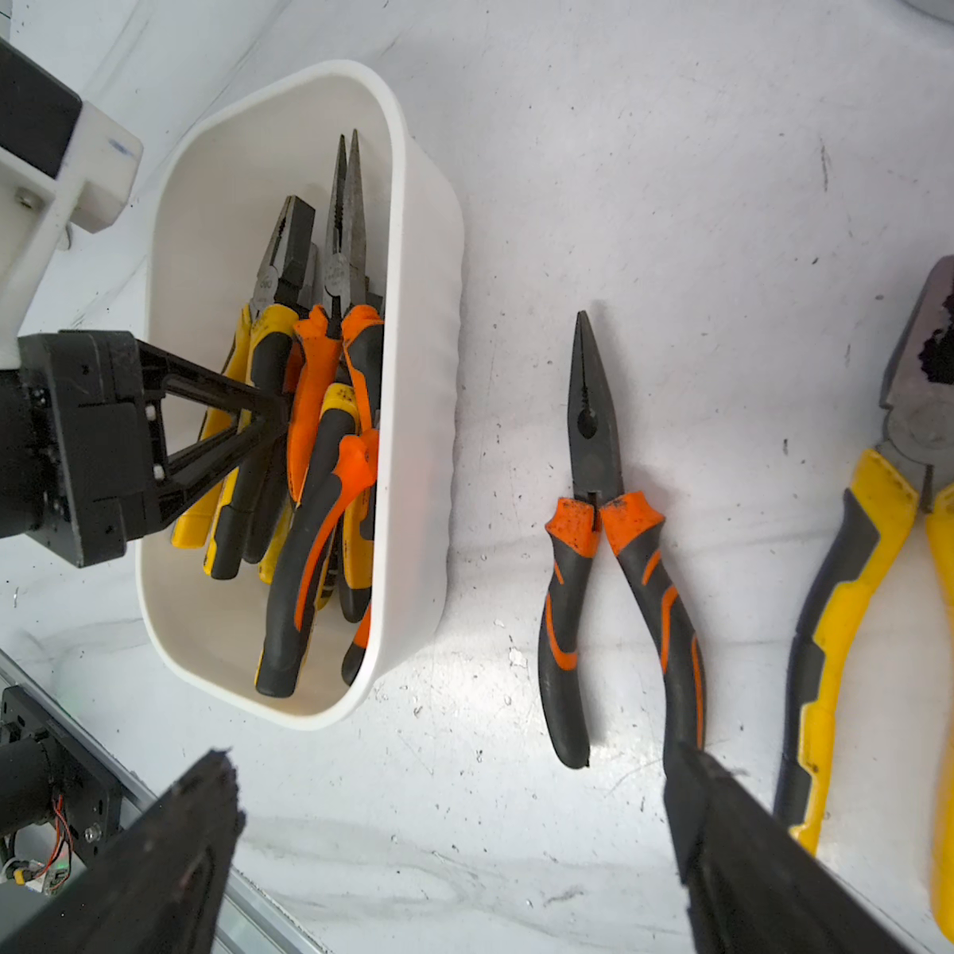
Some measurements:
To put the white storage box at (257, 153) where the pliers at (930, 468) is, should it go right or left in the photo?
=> Right.
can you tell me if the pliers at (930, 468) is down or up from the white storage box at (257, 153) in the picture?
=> Down.
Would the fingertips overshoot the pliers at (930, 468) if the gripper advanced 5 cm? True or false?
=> False.
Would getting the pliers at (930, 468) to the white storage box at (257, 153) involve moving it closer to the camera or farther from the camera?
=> Farther.
